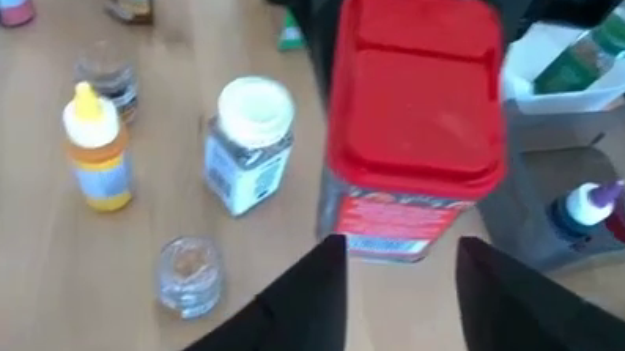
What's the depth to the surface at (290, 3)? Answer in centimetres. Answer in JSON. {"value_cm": 19.8}
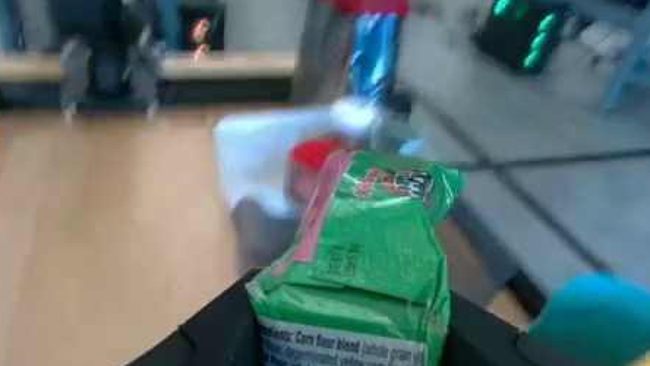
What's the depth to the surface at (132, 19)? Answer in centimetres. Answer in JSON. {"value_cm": 58.8}
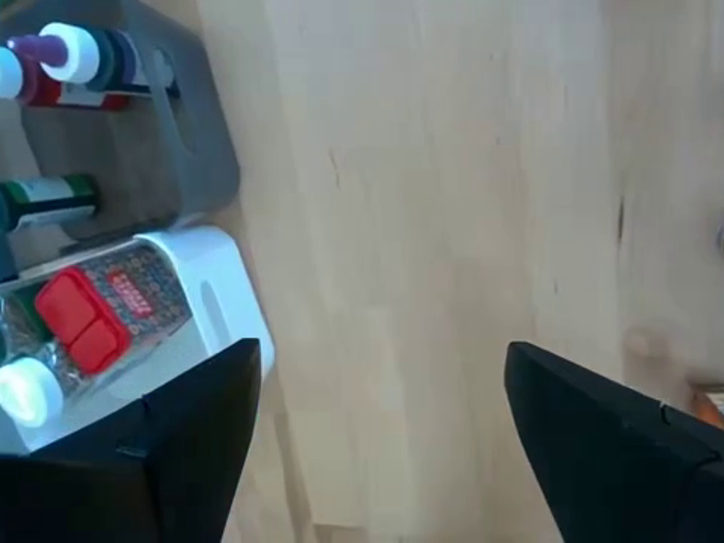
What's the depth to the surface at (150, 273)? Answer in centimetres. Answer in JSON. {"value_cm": 35.0}
